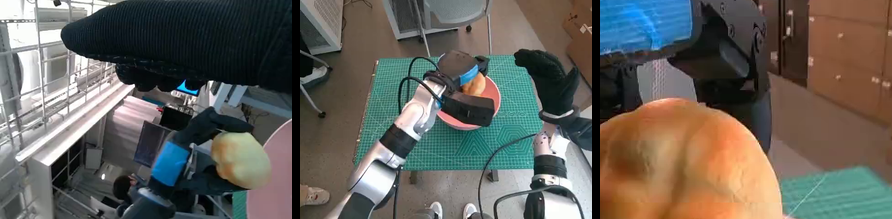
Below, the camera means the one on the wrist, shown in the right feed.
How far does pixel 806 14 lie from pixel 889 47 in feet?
2.68

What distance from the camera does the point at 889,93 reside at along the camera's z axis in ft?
7.09

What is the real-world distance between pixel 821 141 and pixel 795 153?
0.699 ft

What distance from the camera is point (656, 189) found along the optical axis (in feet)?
0.33

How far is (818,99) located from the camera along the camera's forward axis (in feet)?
9.03

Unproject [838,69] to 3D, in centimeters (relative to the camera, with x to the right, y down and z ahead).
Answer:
(56.4, -25.1, 248.7)

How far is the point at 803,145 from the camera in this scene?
6.879 feet

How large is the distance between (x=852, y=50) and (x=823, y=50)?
269mm

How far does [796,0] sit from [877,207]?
8.560ft

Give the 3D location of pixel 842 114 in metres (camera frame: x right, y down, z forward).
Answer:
(0.591, 0.034, 2.478)

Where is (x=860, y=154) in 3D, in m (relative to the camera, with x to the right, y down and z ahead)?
(0.560, 0.225, 1.992)

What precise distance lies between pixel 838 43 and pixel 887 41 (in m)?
0.38

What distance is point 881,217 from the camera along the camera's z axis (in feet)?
1.30

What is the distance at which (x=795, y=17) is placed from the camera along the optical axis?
2.90 metres

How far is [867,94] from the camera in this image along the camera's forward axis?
7.546 feet

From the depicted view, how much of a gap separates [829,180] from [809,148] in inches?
64.27

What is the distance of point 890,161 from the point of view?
1902 mm

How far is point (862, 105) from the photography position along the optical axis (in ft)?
7.72
